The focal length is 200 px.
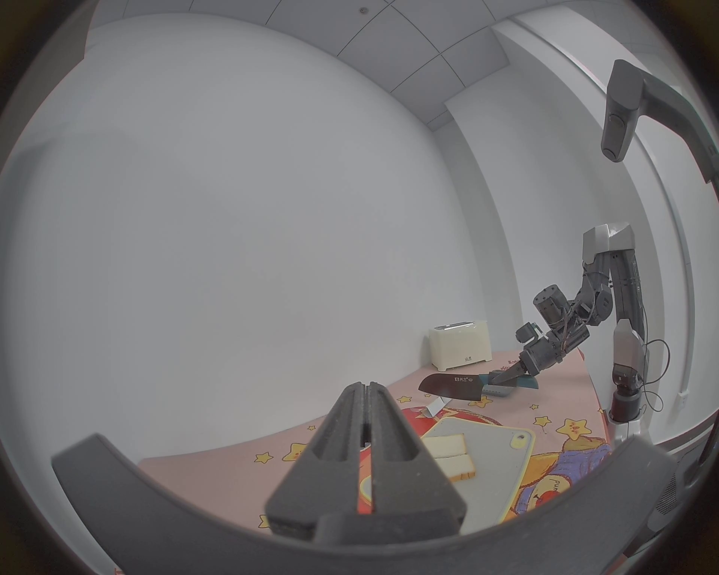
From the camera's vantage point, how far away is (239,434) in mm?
332

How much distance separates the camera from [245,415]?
1.166 ft

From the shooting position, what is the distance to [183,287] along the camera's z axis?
320mm

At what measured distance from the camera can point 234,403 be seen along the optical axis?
34.7cm

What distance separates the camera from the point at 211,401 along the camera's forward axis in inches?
12.33

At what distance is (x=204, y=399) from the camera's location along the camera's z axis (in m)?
0.30

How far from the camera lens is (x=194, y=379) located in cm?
30.2

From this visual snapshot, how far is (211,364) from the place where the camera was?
335 mm
